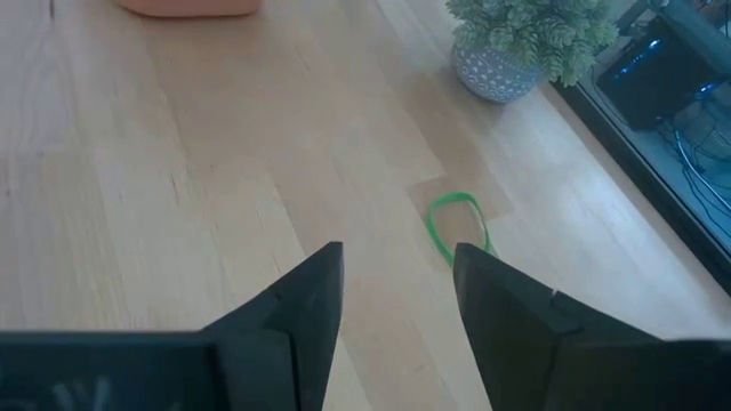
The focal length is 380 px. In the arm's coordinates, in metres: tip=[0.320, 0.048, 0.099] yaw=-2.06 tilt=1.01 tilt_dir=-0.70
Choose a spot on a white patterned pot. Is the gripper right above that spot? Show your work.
White patterned pot: at (493, 75)
Where the gripper would land: (319, 358)
Error right in the picture ≈ 0.136 m
Error up in the picture ≈ 0.250 m
Picture right, in the arm's axes = (cos(yaw), sin(yaw)) = (cos(-2.06), sin(-2.06)) = (-0.470, -0.883)
Picture up, in the arm's axes = (-sin(yaw), cos(yaw)) = (0.883, -0.470)
Move = error right * picture right + error up * picture up = 0.136 * (-0.470, -0.883) + 0.250 * (0.883, -0.470) = (0.157, -0.238) m
Goal = tip + move = (0.320, 0.048) + (0.157, -0.238) = (0.477, -0.190) m
Distance to move = sqrt(0.157^2 + (-0.238)^2) = 0.285 m
Lined up (within 0.02 m)? 0.285 >= 0.02, so no
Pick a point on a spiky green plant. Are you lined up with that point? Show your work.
Spiky green plant: at (552, 32)
Where the gripper would land: (319, 358)
Error right in the picture ≈ 0.148 m
Error up in the picture ≈ 0.235 m
Picture right, in the arm's axes = (cos(yaw), sin(yaw)) = (cos(-2.06), sin(-2.06)) = (-0.470, -0.883)
Picture up, in the arm's axes = (-sin(yaw), cos(yaw)) = (0.883, -0.470)
Move = error right * picture right + error up * picture up = 0.148 * (-0.470, -0.883) + 0.235 * (0.883, -0.470) = (0.138, -0.241) m
Goal = tip + move = (0.320, 0.048) + (0.138, -0.241) = (0.458, -0.193) m
Distance to move = sqrt(0.138^2 + (-0.241)^2) = 0.278 m
Lined up (within 0.02 m)? 0.278 >= 0.02, so no
